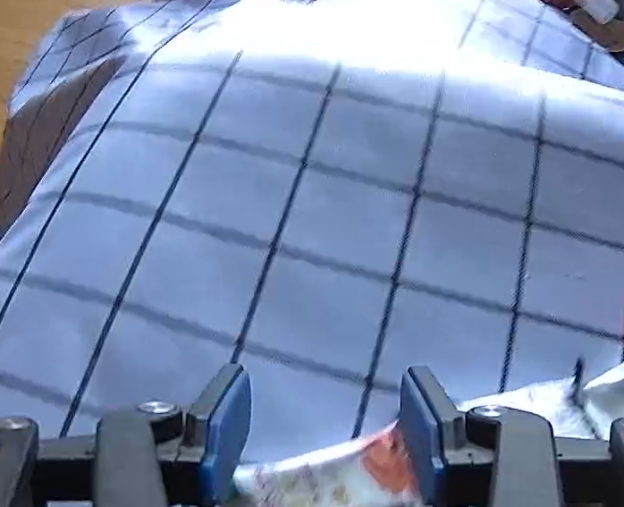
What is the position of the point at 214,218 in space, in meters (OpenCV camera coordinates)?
(-0.033, -0.012, 0.225)

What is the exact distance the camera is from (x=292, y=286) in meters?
0.215

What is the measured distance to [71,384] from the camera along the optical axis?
7.64 inches

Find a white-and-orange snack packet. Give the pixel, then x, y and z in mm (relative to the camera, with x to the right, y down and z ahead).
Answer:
(318, 489), at (1, 64, 173)

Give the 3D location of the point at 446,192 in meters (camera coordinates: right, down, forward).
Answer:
(0.047, -0.021, 0.232)

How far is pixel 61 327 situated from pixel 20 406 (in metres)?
0.029

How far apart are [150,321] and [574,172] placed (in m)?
0.160

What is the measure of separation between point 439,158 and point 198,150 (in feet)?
0.289

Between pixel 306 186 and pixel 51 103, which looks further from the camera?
pixel 51 103

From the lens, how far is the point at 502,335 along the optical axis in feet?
0.686

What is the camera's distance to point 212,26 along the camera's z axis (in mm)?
289

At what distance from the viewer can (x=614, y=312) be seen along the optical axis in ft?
0.698

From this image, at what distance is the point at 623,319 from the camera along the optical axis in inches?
8.32

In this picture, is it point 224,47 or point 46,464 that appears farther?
point 224,47

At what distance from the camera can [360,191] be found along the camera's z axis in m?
0.232

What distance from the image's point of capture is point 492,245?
0.734 ft

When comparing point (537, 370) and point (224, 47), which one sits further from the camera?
point (224, 47)

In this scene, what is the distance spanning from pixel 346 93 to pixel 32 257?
13.2 cm
